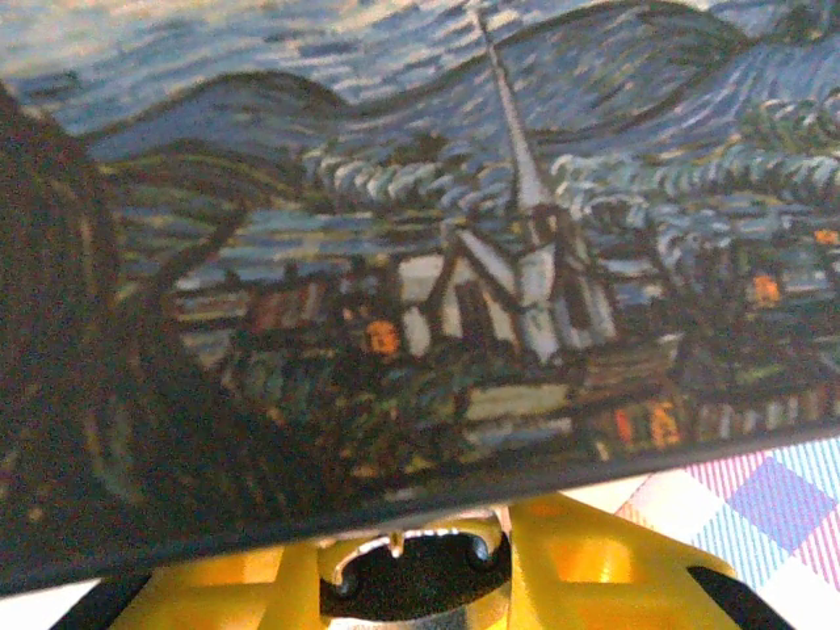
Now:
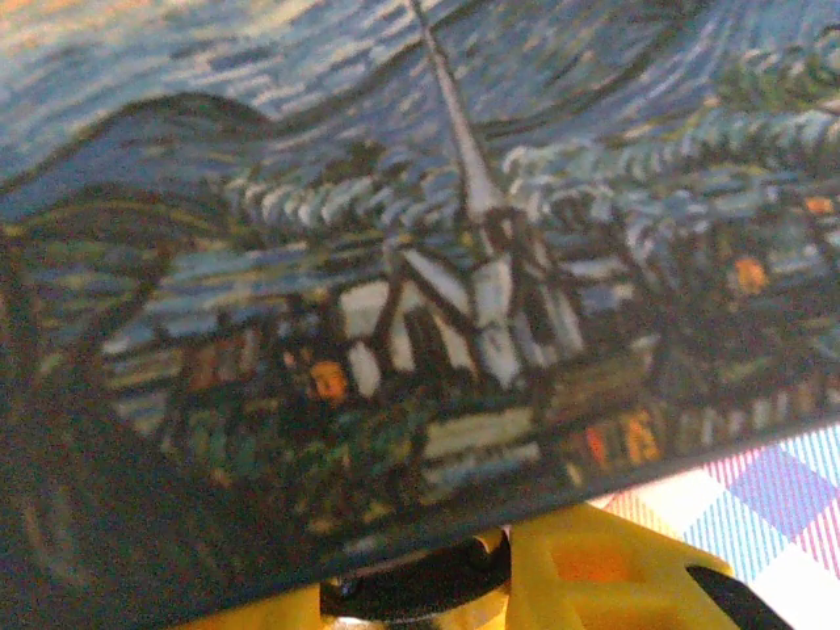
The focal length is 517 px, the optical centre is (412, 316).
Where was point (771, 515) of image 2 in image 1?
[770, 528]
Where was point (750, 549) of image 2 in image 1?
[750, 561]
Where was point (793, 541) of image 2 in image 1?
[793, 554]
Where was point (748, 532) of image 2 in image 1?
[748, 545]
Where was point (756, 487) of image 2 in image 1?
[755, 501]
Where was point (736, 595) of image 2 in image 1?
on the gripper
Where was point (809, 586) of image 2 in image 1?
[809, 599]
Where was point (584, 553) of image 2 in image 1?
moved
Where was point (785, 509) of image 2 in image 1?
[784, 523]
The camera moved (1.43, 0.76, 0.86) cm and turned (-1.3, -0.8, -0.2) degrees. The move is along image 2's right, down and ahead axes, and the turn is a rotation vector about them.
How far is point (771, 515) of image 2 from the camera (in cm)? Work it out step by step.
Same point in image 1: (770, 528)
Lens distortion: small
Without the rotation = (770, 528) rotated by (1.3, 0.8, 0.2) degrees = (777, 518)
Disparity in x = 777 − 771 = 6 px, too small to triangulate
Depth by eye ≈ 64.8 cm
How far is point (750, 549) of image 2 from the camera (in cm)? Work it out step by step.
Same point in image 1: (750, 561)
Lens distortion: small
Without the rotation = (750, 561) rotated by (1.3, 0.8, 0.2) degrees = (756, 550)
Disparity in x = 756 − 750 = 6 px, too small to triangulate
Depth by eye ≈ 64.4 cm
